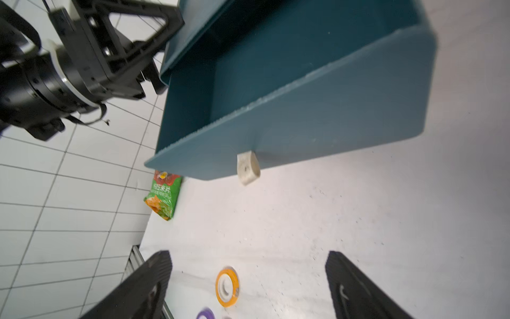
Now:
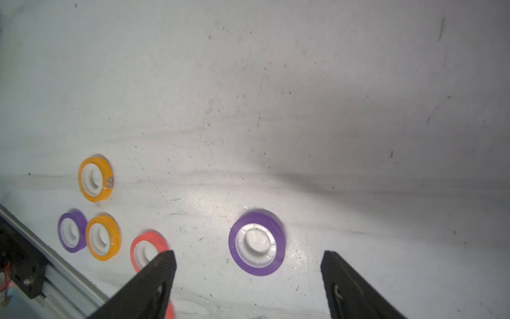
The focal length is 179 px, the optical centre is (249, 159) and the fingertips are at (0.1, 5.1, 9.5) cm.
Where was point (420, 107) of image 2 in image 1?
out of view
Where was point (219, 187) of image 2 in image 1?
out of view
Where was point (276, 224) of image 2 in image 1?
out of view
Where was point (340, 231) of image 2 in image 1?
out of view
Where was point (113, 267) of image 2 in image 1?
out of view
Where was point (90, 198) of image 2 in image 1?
[222, 303]
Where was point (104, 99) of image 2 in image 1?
[237, 227]
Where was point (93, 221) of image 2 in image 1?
out of view
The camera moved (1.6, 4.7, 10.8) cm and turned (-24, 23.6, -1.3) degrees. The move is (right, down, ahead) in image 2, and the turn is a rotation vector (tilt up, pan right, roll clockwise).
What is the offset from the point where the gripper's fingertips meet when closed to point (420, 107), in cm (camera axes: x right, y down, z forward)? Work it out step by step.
In image 1: out of view, so can't triangulate
Depth by eye ≈ 13.2 cm
Right of the camera ≈ 12.8 cm
Down from the camera ≈ -3.6 cm
Offset = (right, down, depth) − fingertips = (12.8, -3.6, 13.2) − (0.1, 5.1, 9.5) = (12.7, -8.7, 3.7) cm
Is that point where the fingertips would close? no
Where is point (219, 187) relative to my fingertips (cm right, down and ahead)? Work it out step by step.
In image 1: out of view, so can't triangulate
Depth by eye ≈ 18.5 cm
Right of the camera ≈ -3.0 cm
Down from the camera ≈ 2.7 cm
Offset = (right, down, depth) − fingertips = (-3.0, 2.7, 18.5) − (0.1, 5.1, 9.5) = (-3.1, -2.4, 9.0) cm
Is that point where the fingertips would close? no
